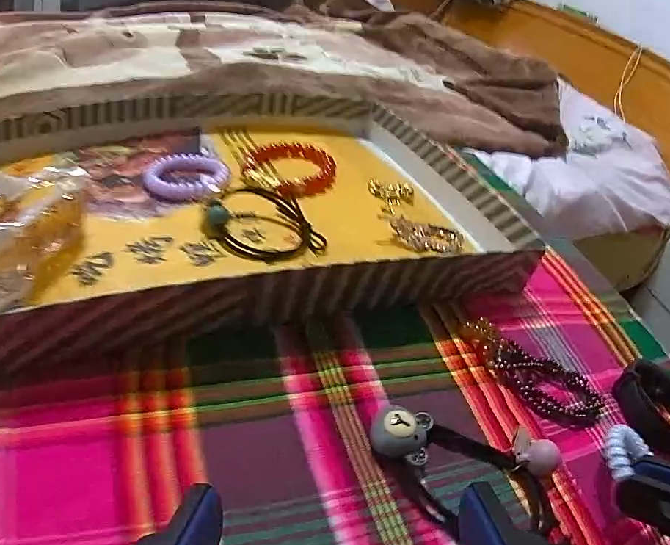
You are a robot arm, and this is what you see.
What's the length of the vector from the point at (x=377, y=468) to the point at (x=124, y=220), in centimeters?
18.4 cm
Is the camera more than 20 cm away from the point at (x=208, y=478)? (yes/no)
no
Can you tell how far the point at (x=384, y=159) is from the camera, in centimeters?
37.3 cm
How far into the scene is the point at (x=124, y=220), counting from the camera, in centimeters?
23.0 cm
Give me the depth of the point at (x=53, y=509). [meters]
0.109 m
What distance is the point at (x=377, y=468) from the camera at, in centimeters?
15.0 cm
